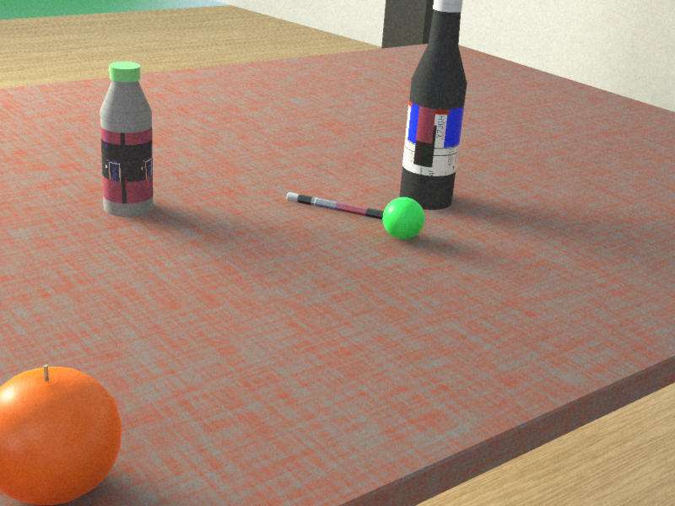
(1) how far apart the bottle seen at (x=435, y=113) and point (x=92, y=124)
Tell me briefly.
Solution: It's about 49 centimeters.
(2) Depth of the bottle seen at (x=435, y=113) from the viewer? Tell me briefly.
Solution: I'd estimate 101 centimeters.
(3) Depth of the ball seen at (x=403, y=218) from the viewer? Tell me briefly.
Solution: 95 centimeters, roughly.
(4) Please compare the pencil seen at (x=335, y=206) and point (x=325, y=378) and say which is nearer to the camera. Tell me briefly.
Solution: The closer one is point (x=325, y=378).
